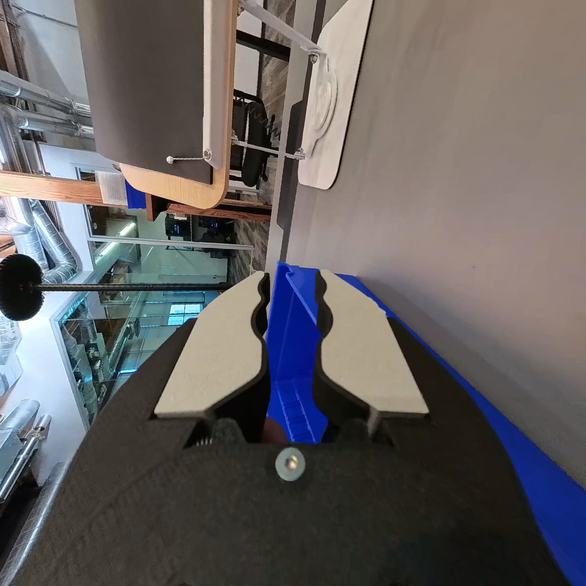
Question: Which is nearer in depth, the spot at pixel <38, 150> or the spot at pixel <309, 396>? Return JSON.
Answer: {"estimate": "spot at pixel <309, 396>"}

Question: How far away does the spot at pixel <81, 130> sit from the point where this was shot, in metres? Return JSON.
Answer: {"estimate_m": 3.31}

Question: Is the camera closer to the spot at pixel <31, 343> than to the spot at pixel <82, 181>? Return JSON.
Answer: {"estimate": false}

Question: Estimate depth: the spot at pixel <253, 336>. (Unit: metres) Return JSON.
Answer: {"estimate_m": 0.08}

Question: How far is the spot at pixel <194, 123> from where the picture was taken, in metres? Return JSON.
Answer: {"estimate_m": 0.33}

